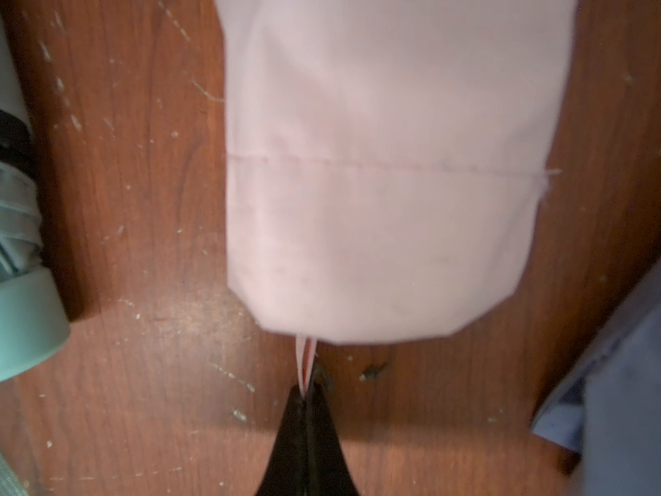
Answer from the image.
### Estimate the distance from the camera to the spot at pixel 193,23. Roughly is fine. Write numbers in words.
Three inches

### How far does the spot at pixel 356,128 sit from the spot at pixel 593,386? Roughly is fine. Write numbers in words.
Four inches

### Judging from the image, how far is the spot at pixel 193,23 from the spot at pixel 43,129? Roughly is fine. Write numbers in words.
Two inches

